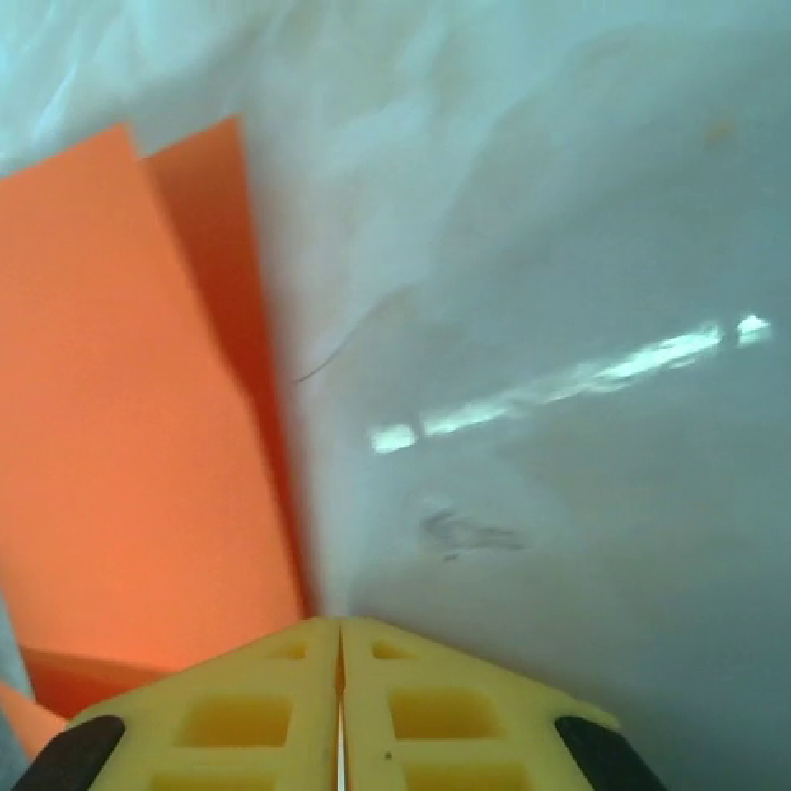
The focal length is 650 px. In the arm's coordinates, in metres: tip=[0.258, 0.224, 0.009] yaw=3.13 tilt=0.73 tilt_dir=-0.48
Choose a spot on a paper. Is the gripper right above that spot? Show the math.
Paper: at (109, 430)
Going straight down, the gripper lands at: (353, 641)
Offset right in the picture: about -0.056 m
Offset up in the picture: about 0.025 m
Picture right, in the arm's axes = (cos(yaw), sin(yaw)) = (cos(3.13), sin(3.13)) = (-1.000, 0.012)
Picture up, in the arm's axes = (-sin(yaw), cos(yaw)) = (-0.012, -1.000)
Move = offset right * picture right + offset up * picture up = -0.056 * (-1.000, 0.012) + 0.025 * (-0.012, -1.000) = (0.056, -0.026) m
Goal = tip + move = (0.258, 0.224) + (0.056, -0.026) = (0.314, 0.198) m
Length of the move = sqrt(0.056^2 + (-0.026)^2) = 0.062 m
Lined up (within 0.02 m)? 0.062 >= 0.02, so no
